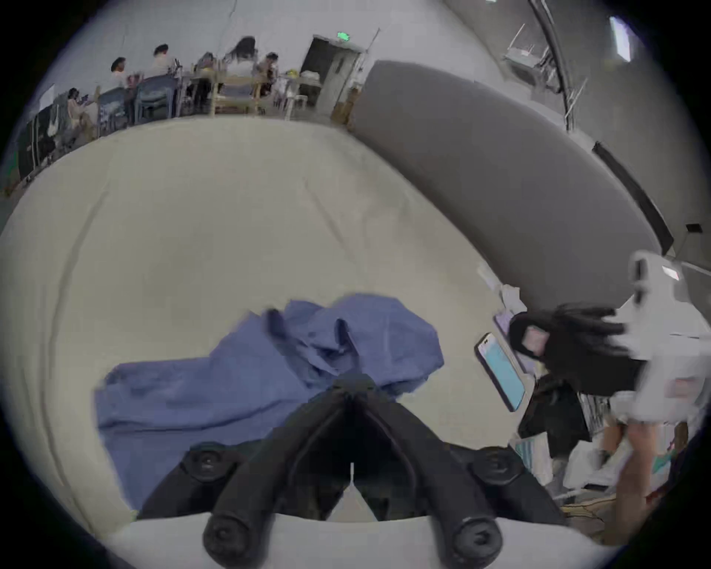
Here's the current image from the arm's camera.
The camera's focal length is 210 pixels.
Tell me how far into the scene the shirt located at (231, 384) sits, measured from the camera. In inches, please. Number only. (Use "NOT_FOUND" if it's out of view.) 6
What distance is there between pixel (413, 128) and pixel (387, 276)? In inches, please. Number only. 28
